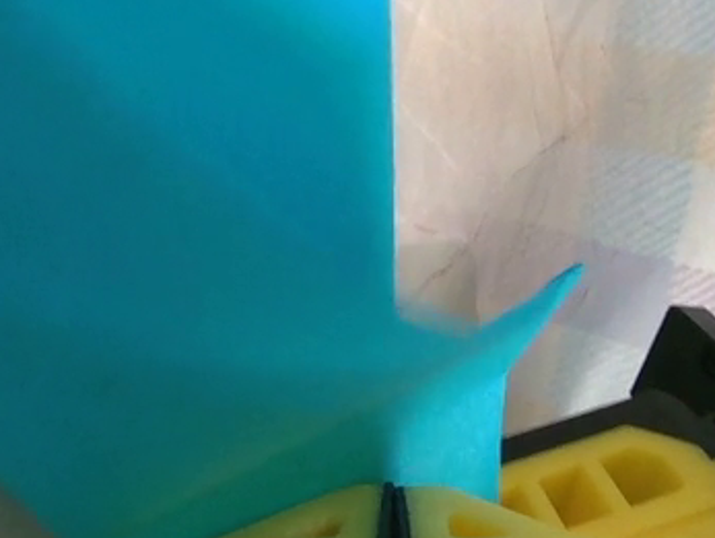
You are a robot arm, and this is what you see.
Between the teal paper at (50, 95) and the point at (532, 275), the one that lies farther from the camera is the point at (532, 275).
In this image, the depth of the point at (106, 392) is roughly 2.6 inches.
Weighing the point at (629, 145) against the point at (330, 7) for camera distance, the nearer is the point at (330, 7).
